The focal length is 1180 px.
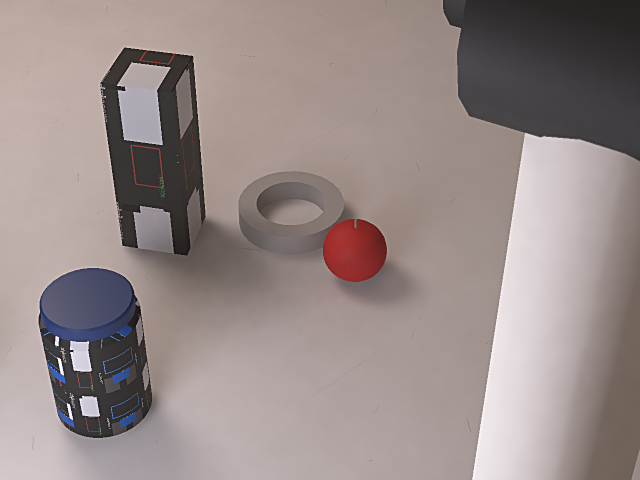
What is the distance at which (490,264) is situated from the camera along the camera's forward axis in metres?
1.24

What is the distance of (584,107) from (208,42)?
124.3cm

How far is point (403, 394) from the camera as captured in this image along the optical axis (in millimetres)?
1101

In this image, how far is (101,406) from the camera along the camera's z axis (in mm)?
1026

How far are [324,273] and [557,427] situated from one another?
75.1 cm

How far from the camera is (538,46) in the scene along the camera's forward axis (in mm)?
382

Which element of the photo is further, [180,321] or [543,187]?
[180,321]

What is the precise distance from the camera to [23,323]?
117.2cm

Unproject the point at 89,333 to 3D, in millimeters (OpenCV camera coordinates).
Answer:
(-191, 77, 974)

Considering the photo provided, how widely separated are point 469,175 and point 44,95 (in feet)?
1.79

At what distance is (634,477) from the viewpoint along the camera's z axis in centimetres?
102.7

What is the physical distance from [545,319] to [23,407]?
73.7 cm

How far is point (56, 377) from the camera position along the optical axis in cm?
101.8

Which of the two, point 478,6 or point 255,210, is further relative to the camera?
point 255,210

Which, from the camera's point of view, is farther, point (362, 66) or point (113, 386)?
point (362, 66)

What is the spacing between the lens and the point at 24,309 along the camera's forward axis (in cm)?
118.8

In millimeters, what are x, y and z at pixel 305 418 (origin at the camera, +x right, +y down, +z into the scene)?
(-13, 164, 1078)
